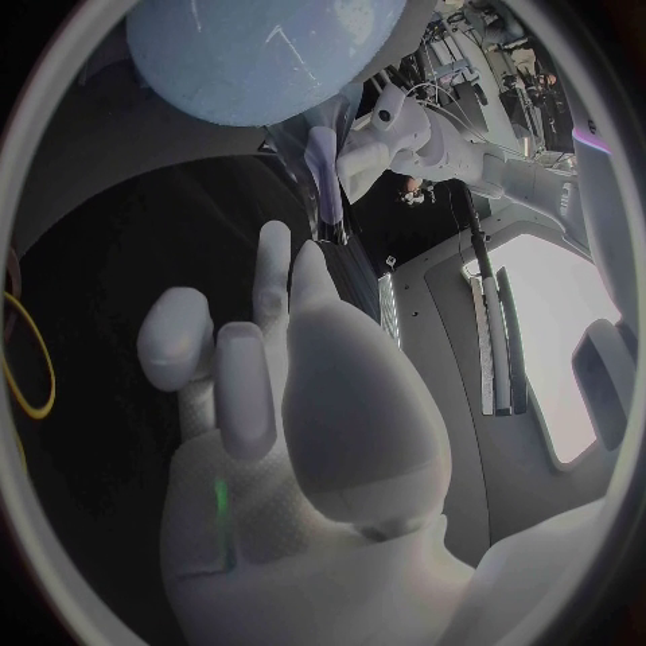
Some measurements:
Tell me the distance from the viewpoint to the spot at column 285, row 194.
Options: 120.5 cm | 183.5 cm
120.5 cm
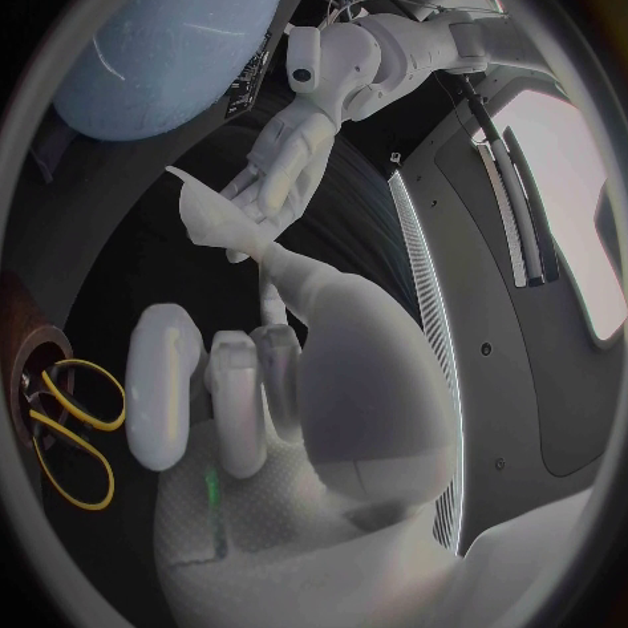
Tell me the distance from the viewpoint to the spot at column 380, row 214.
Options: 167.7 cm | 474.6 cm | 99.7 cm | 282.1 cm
167.7 cm
